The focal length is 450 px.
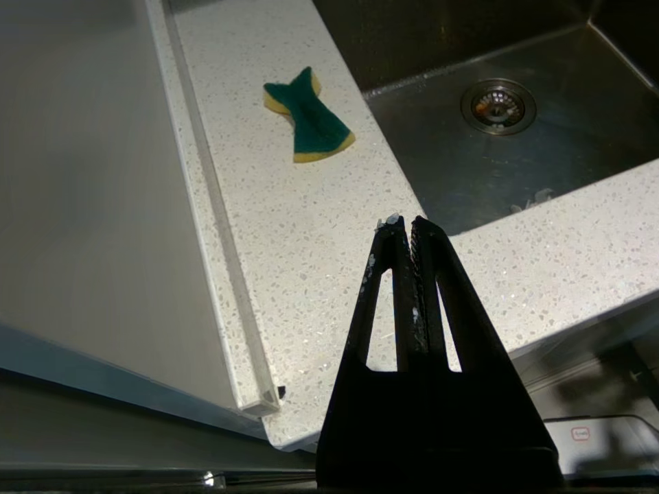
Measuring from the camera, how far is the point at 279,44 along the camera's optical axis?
18.33 inches

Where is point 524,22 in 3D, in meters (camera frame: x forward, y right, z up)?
(0.672, 0.304, 0.350)

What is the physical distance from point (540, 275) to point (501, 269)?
28 mm

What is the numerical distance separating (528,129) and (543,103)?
0.057 metres

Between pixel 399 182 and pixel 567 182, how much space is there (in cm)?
35.0

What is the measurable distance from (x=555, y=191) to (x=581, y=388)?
0.621 metres

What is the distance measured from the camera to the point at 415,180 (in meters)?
0.619

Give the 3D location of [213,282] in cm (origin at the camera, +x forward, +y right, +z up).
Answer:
(31.5, -7.9, -2.4)

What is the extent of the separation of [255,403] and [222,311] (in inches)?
2.59

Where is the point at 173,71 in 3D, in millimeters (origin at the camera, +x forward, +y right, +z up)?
(420, -140, 159)

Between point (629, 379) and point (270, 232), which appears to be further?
point (629, 379)

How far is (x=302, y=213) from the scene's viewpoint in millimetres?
364

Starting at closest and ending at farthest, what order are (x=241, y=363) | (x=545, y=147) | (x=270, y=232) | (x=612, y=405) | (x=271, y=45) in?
(x=241, y=363) → (x=270, y=232) → (x=271, y=45) → (x=545, y=147) → (x=612, y=405)

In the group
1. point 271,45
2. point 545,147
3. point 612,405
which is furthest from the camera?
point 612,405

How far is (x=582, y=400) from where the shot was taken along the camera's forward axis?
0.953 meters

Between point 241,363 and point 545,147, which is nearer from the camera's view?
point 241,363

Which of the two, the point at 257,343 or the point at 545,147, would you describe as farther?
the point at 545,147

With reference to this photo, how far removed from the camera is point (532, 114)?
647mm

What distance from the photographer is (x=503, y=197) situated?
0.588 meters

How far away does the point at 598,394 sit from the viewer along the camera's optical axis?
3.133 ft

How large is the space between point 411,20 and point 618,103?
0.336 metres

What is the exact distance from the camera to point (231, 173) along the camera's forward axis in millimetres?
394

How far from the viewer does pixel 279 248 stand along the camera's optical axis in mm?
352
